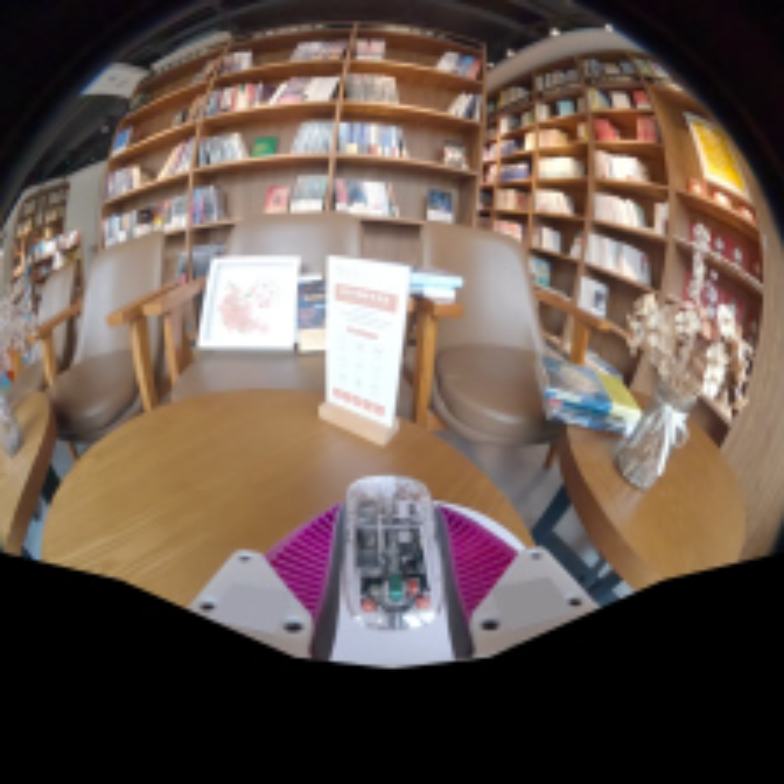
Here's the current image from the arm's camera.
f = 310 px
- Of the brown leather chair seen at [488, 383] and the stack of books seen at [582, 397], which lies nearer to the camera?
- the stack of books
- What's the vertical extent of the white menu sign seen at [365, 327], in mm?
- 210 mm
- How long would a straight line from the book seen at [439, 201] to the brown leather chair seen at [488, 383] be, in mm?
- 1474 mm
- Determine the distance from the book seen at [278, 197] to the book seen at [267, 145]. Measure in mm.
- 405 mm
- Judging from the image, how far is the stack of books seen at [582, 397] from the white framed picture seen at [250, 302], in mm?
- 877 mm
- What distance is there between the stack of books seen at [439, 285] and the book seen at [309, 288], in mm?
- 398 mm
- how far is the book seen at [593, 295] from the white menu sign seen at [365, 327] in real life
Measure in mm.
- 2361 mm
